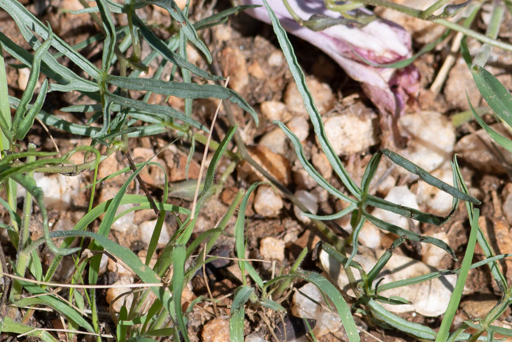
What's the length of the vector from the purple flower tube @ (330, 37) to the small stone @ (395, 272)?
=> 66 millimetres.
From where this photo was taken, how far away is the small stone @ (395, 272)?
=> 216 millimetres.
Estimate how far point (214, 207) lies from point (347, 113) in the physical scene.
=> 47 millimetres.
